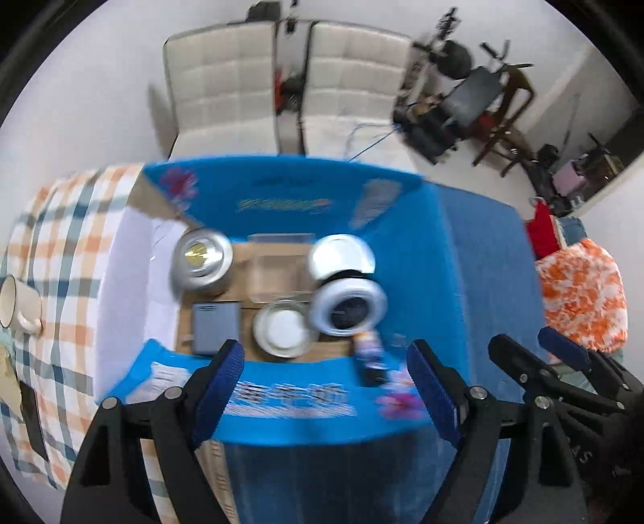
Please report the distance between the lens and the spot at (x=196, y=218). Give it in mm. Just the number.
282
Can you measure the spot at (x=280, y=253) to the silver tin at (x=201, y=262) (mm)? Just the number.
106
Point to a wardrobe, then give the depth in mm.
no wardrobe visible
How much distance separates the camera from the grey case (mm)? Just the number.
239
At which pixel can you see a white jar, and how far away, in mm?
(x=342, y=256), 275 mm
